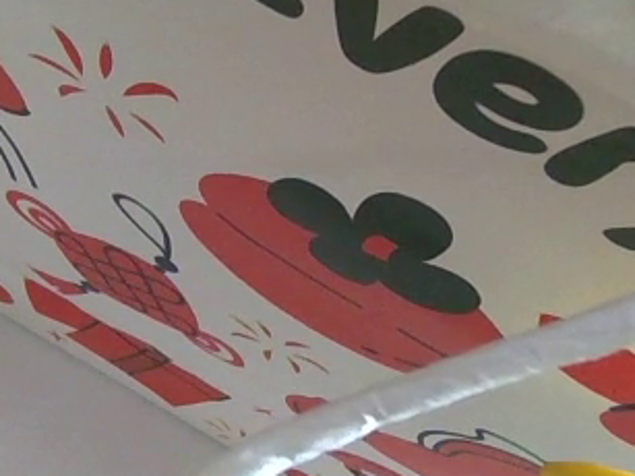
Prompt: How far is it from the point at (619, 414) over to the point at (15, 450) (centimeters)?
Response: Around 21.2 cm.

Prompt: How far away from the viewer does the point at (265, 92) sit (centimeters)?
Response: Around 10.0 cm.

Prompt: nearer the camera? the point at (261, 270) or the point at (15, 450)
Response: The point at (261, 270).

